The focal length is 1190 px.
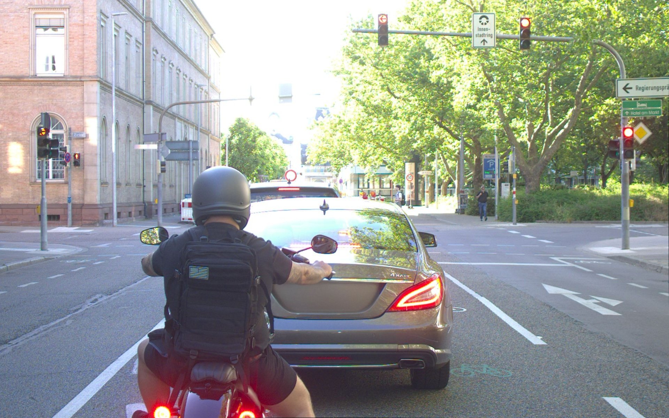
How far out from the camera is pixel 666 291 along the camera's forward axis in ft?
61.3

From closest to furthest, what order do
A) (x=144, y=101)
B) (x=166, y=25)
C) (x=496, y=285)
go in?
(x=496, y=285) → (x=144, y=101) → (x=166, y=25)

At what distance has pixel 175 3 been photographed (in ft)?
218

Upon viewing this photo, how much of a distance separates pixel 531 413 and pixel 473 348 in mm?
3228

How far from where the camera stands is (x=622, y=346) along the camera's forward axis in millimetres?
11691

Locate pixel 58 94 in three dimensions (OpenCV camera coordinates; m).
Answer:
(-11.10, -4.45, 48.37)

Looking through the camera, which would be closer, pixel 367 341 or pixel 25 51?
pixel 367 341

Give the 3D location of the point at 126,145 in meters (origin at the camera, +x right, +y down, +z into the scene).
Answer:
(-8.41, -2.42, 48.75)

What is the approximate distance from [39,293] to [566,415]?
1152cm

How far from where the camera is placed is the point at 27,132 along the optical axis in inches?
1904

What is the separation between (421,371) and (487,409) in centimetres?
59

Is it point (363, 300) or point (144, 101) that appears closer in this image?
point (363, 300)

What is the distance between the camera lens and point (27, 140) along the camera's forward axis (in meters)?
48.4

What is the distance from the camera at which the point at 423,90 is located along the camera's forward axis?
70.3 meters

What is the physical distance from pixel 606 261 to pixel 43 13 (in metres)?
29.6

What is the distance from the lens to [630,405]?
8.51 metres

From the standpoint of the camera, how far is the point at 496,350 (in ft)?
37.2

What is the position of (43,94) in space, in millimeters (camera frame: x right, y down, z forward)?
(-11721, -4443, 48368)

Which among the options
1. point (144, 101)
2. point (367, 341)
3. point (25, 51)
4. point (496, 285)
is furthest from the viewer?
point (144, 101)

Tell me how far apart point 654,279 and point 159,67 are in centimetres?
4274

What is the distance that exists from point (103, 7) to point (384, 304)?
42348 mm

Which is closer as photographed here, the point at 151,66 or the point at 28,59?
the point at 28,59

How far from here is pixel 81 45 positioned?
48311 mm
